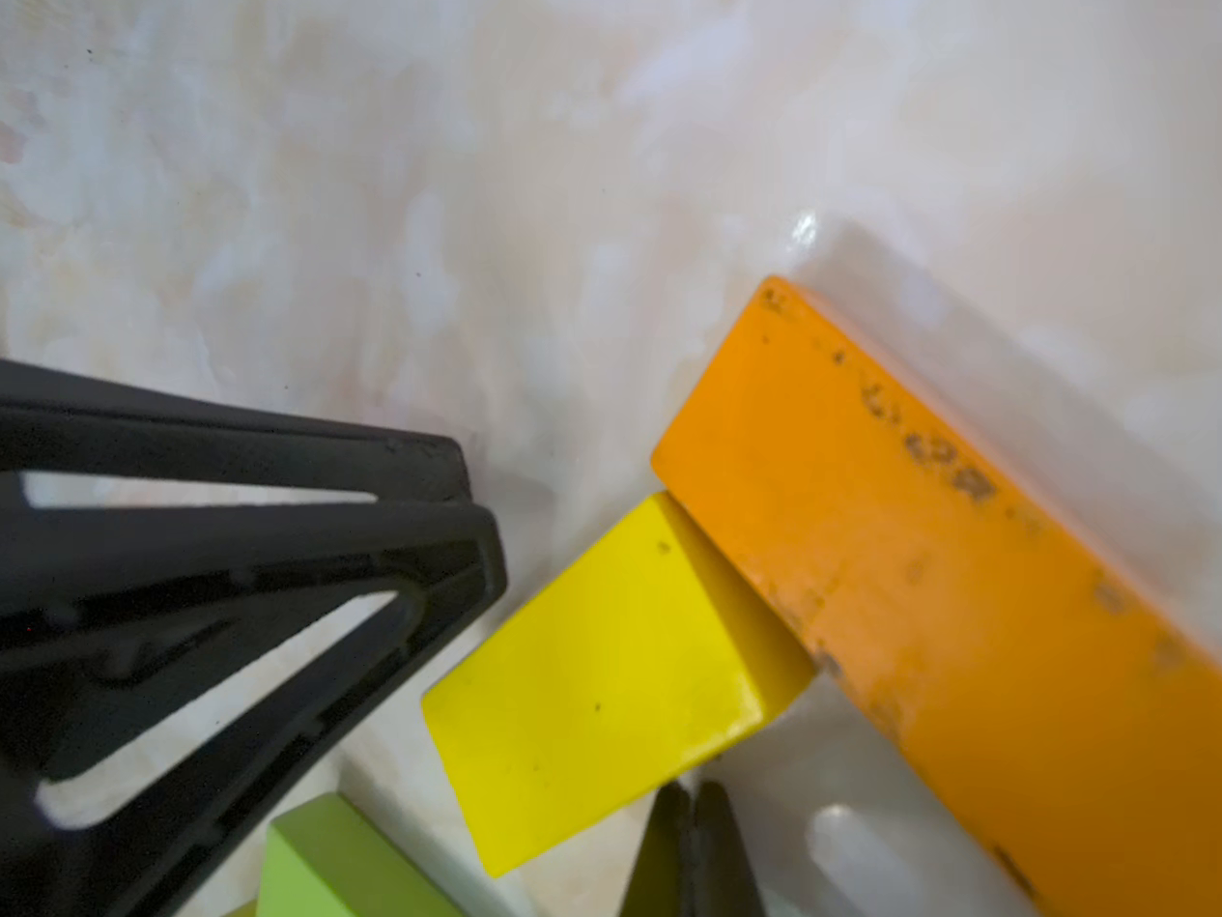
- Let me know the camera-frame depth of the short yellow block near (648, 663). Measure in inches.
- Depth: 3.3 inches.
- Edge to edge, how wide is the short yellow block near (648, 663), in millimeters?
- Close to 30 millimeters.
